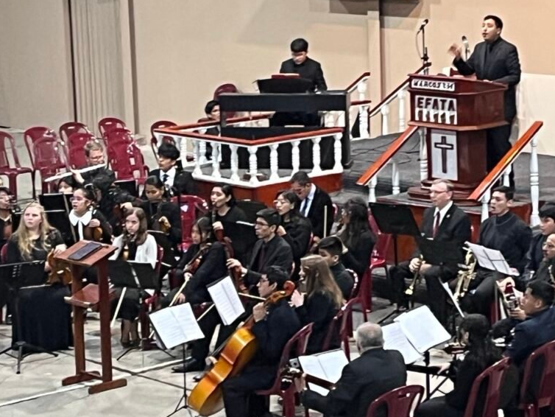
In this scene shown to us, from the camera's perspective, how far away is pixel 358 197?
1196 cm

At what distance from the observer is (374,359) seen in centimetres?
774

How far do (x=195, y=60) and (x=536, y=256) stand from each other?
9716mm

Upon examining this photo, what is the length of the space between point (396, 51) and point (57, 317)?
21.8 ft

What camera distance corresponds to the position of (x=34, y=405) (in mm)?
9981

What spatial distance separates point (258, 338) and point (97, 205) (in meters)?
4.09

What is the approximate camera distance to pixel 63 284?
11.2 meters

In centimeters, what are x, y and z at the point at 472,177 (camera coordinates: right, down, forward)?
(166, -26, 1218)

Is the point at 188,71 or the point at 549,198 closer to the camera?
the point at 549,198

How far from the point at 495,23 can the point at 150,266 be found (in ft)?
15.1

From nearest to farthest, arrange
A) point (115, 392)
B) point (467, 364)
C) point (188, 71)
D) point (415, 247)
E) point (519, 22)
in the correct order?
point (467, 364) < point (115, 392) < point (415, 247) < point (519, 22) < point (188, 71)

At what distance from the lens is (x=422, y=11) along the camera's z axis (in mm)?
15988

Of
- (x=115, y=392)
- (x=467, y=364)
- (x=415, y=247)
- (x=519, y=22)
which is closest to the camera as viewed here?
(x=467, y=364)

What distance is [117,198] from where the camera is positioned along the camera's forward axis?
12.6m

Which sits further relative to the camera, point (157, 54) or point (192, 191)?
point (157, 54)

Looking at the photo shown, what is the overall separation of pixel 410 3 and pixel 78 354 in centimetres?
726

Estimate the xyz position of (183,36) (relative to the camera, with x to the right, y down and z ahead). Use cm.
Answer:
(-128, -235, 1949)

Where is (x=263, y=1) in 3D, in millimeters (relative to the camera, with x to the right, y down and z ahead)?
(-182, -2623, 18124)

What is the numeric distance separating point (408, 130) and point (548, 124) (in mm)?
2449

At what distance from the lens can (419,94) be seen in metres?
12.3

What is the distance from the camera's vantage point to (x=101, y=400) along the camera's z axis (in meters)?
10.1

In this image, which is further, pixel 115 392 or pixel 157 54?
pixel 157 54

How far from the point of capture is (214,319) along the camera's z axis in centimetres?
1054
